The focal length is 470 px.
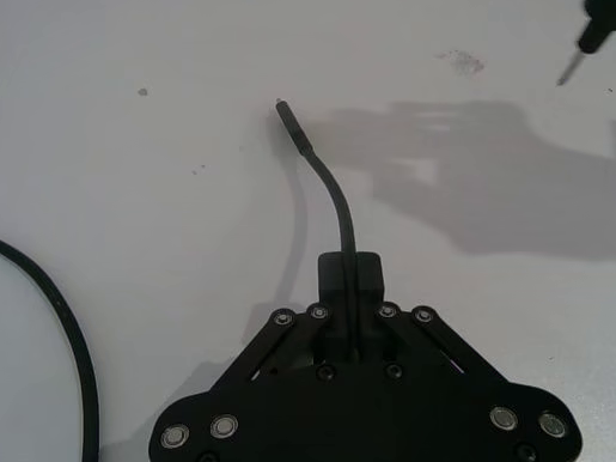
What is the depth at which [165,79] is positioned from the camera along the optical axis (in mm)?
267

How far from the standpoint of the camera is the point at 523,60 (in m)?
0.30

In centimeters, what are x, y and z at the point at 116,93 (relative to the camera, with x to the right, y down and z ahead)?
(-10.2, -7.3, 25.7)

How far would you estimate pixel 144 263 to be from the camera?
0.684ft

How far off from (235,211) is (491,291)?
12.5 centimetres

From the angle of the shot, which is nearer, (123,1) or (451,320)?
(451,320)

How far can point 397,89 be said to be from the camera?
0.915 ft

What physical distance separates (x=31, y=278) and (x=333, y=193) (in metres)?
0.13

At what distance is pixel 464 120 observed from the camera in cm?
26.9

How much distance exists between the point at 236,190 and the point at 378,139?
0.08m

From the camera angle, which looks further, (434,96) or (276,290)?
(434,96)

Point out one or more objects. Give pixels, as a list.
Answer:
- data cable (340, 202)

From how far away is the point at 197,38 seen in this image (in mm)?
290

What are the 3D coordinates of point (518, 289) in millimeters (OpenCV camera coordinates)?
(99, 27, 215)

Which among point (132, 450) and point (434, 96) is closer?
point (132, 450)

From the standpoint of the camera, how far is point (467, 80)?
0.29 m

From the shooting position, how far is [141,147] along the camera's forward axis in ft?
0.79

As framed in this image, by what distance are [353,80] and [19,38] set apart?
19.1 cm
